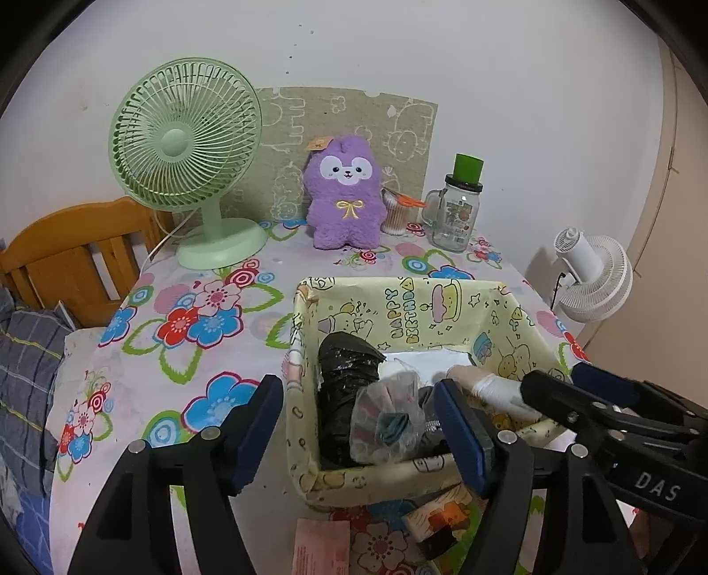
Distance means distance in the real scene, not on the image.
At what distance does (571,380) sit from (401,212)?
0.429m

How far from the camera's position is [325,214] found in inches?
16.83

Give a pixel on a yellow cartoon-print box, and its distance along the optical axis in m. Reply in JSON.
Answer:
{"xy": [412, 305], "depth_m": 0.239}

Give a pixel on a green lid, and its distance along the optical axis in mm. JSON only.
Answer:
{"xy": [468, 170], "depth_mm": 404}

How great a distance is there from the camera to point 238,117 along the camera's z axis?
0.802ft

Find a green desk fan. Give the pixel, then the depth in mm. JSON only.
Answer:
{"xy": [190, 146], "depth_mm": 235}

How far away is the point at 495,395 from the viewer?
180 millimetres

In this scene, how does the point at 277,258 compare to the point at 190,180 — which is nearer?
the point at 190,180

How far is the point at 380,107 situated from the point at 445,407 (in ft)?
1.781

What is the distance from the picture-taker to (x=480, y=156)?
0.513 m

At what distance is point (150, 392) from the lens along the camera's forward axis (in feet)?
0.702

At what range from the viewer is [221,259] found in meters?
0.391

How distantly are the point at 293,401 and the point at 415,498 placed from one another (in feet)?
0.449

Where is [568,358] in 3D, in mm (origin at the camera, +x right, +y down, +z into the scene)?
(308, 72, 304)

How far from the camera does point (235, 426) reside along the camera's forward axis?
0.076 meters

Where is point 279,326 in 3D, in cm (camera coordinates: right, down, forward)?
(-9.1, 2.0, 31.1)

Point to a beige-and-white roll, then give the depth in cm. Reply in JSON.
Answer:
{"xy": [487, 385], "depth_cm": 19.0}

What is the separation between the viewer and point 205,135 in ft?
0.775

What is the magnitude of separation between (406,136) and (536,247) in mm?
545

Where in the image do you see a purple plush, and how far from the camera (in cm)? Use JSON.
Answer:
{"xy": [345, 195], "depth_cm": 42.1}

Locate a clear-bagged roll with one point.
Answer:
[387,414]

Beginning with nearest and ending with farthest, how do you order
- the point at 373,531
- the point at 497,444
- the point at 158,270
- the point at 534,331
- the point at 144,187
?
1. the point at 497,444
2. the point at 373,531
3. the point at 534,331
4. the point at 144,187
5. the point at 158,270

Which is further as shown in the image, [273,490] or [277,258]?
[277,258]
